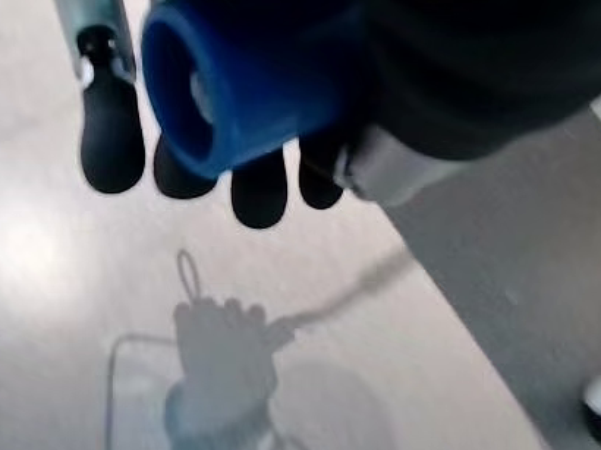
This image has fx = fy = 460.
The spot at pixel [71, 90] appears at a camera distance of 424 mm.
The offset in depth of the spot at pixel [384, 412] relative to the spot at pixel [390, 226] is -71 mm.
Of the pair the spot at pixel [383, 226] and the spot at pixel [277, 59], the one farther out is the spot at pixel [383, 226].
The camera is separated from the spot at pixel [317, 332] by 422 mm.
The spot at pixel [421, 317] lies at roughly 463 mm from the camera.
